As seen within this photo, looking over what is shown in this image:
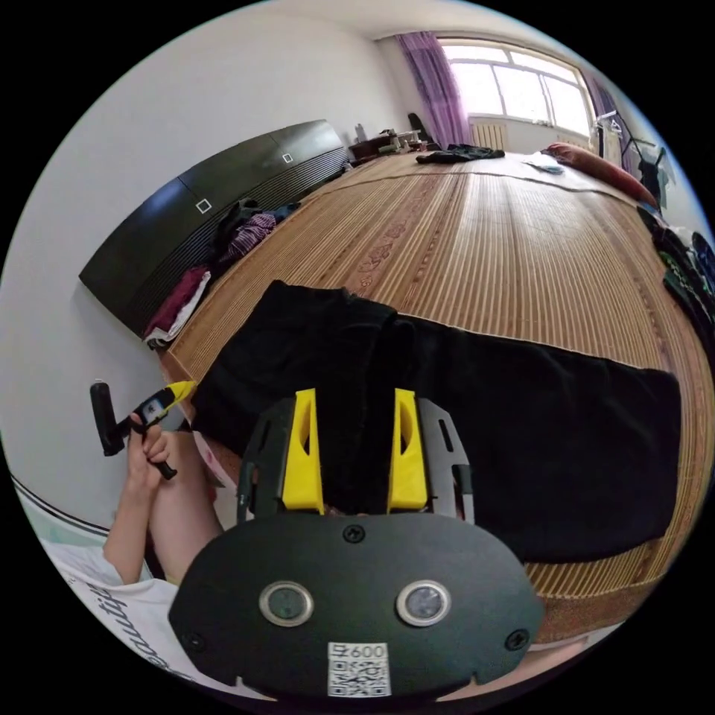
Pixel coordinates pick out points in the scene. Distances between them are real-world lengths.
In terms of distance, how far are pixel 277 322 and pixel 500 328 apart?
415 millimetres

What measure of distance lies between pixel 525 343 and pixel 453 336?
10.0 centimetres

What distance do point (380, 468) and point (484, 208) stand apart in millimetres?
685

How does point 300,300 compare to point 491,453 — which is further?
point 300,300

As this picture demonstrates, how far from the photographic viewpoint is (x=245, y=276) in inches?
27.72

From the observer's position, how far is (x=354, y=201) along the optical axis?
0.735 m

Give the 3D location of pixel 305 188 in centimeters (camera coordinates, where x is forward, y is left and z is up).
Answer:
(144.0, 42.2, 158.4)

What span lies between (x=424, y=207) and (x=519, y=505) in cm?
73.1

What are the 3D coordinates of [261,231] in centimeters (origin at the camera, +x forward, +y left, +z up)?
(88.3, 47.0, 69.0)

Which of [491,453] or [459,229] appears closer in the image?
[491,453]

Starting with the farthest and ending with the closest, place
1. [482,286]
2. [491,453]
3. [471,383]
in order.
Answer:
1. [482,286]
2. [471,383]
3. [491,453]

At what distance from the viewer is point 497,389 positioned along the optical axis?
8.33 inches

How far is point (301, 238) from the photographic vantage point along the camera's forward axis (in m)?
0.692

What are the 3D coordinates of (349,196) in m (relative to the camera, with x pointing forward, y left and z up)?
(0.798, 0.017, 0.795)

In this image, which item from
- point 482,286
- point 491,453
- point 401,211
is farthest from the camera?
point 401,211

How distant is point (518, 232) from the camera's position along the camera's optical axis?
13.43 inches

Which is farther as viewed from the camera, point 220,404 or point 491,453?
point 220,404

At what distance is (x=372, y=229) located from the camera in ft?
1.765

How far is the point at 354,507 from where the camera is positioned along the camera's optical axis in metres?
0.208

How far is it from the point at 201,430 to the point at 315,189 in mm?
2111

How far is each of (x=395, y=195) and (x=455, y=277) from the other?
1.884ft

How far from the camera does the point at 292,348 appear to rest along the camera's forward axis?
0.367 metres

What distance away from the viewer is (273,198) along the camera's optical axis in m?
1.273
